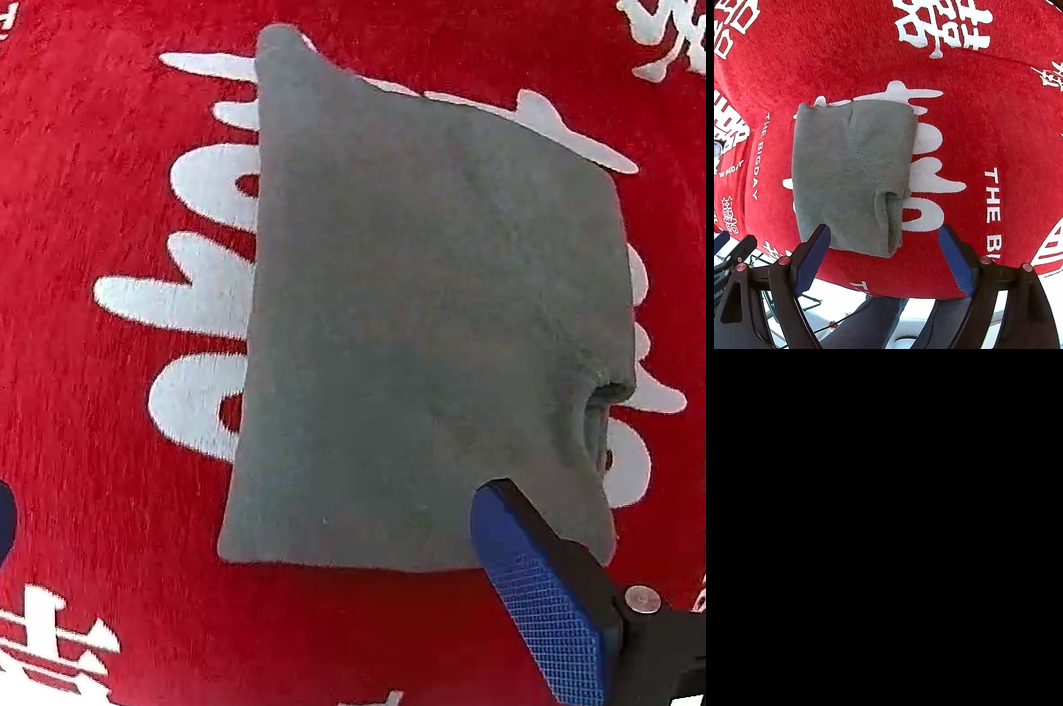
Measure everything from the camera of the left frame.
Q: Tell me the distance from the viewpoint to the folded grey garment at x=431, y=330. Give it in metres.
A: 0.270 metres
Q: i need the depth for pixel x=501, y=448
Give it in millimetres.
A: 267 millimetres
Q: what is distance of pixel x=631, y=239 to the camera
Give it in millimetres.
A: 385 millimetres
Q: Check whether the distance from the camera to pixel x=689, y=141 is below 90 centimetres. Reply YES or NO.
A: YES
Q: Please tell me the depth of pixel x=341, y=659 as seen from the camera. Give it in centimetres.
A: 29.1 centimetres
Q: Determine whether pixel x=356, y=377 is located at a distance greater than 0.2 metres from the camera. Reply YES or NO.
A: YES
